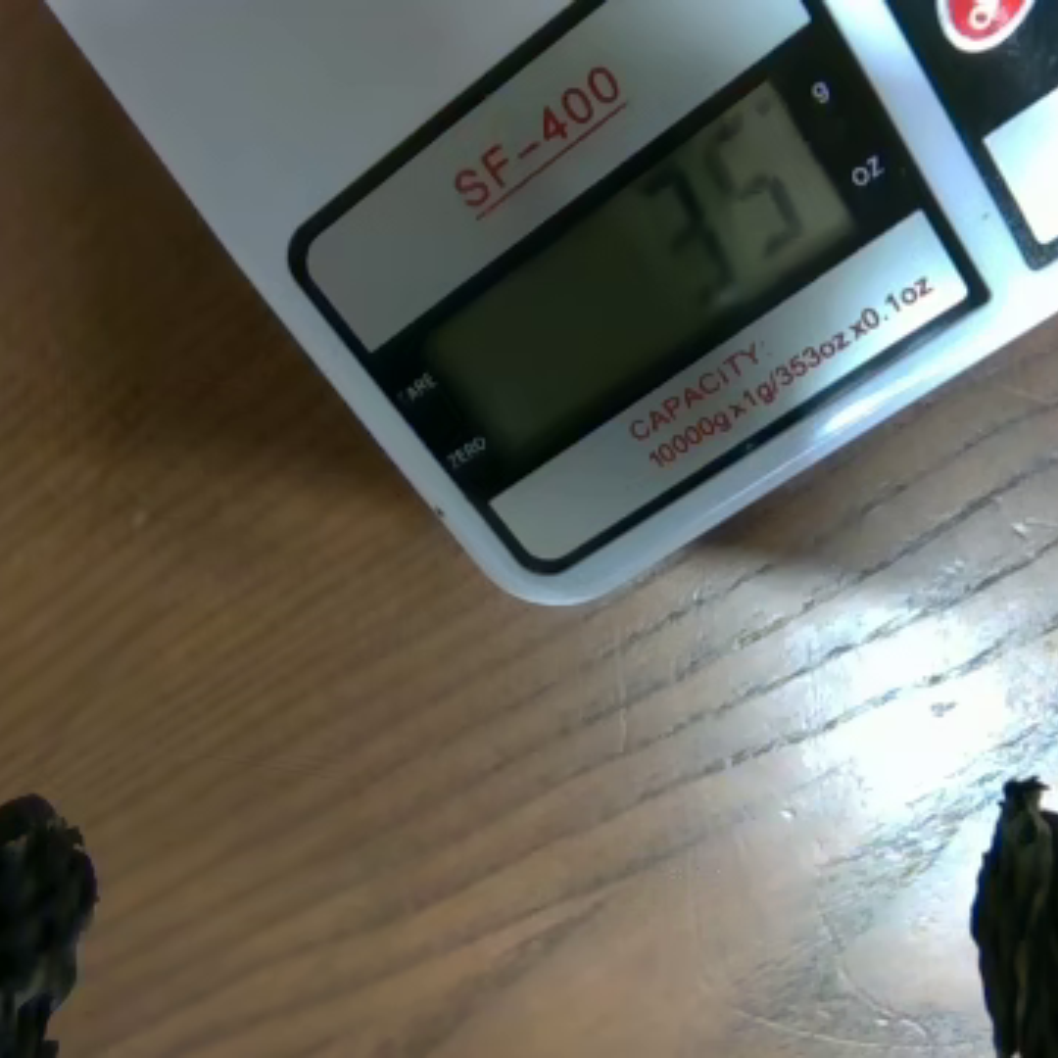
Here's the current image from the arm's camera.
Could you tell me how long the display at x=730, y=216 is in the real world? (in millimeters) 51 millimeters
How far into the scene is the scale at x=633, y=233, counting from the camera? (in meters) 0.114 meters
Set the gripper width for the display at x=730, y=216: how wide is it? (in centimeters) 1.9 centimeters
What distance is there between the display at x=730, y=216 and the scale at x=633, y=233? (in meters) 0.012 meters
